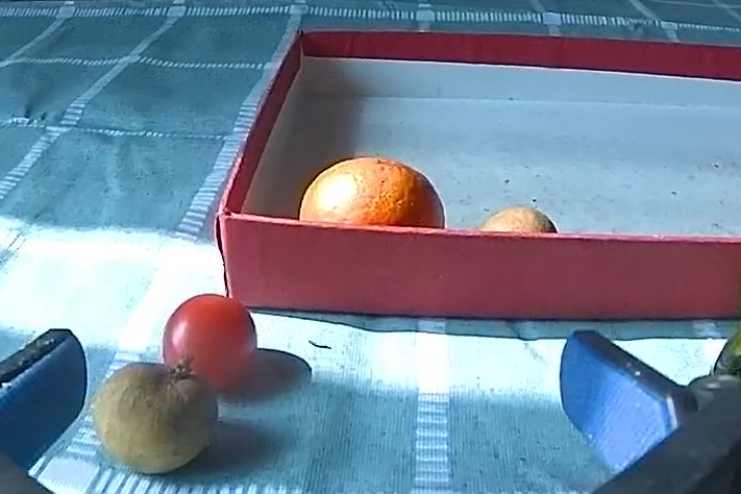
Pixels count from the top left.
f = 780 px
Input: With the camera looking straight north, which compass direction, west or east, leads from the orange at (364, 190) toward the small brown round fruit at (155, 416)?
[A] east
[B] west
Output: B
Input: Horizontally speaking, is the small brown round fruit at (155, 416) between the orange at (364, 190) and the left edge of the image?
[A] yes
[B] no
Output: A
